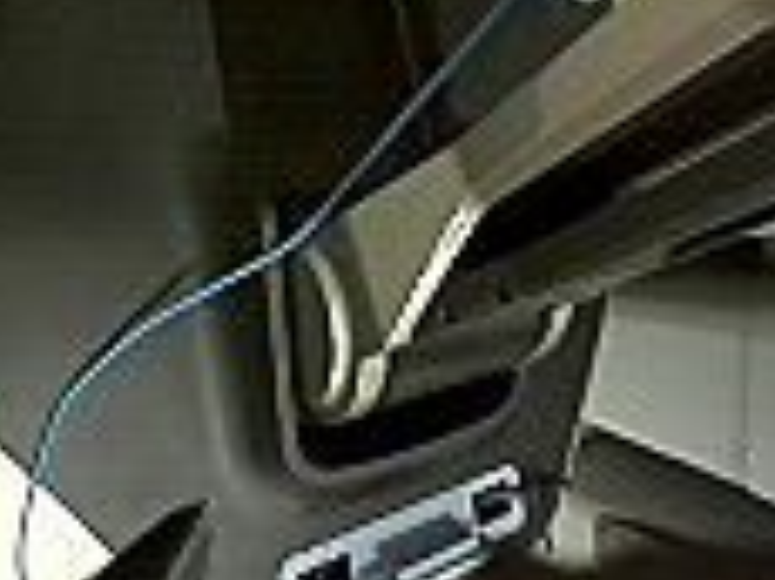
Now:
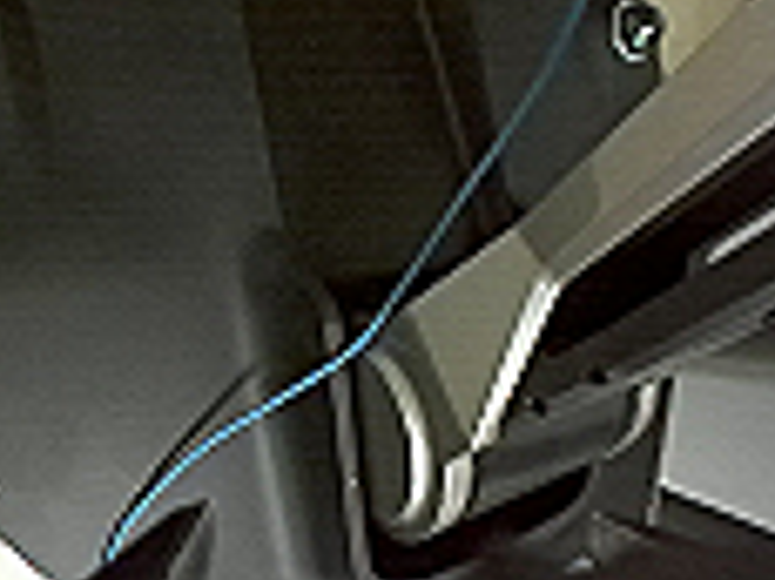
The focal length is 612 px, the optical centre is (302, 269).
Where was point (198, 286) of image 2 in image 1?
[143, 182]
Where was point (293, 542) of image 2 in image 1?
[227, 425]
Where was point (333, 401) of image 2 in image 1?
[266, 293]
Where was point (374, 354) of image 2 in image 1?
[306, 252]
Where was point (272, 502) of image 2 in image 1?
[209, 387]
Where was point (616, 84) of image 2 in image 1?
[568, 25]
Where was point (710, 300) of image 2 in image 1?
moved
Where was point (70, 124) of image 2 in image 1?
[21, 18]
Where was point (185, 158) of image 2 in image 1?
[134, 59]
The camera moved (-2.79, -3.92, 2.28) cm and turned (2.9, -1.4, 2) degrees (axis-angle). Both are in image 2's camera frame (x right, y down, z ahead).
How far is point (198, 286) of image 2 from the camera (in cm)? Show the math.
Same point in image 1: (143, 182)
Lens distortion: small
With the camera's turn undone = (143, 182) rotated by (-2.9, 1.4, -2) degrees = (157, 219)
Shift in y = 219 − 286 = -67 px
Pixels from centre = 219 − 269 = -50 px
Depth = (focal length × move down − pixels from centre × move ahead) / shift = (612 × (-3.92) − (-50) × 2.28) / (-67) = (-2399.04 − (-114)) / (-67) = -2285.04 / (-67) = 34.1 cm
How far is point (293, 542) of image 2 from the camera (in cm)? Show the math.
Same point in image 1: (227, 425)
Lens distortion: small
With the camera's turn undone = (227, 425) rotated by (-2.9, 1.4, -2) degrees = (247, 460)
Shift in y = 460 − 542 = -82 px
Pixels from centre = 460 − 269 = 191 px
Depth = (focal length × move down − pixels from centre × move ahead) / shift = (612 × (-3.92) − 191 × 2.28) / (-82) = (-2399.04 − 435.48) / (-82) = -2834.52 / (-82) = 34.6 cm
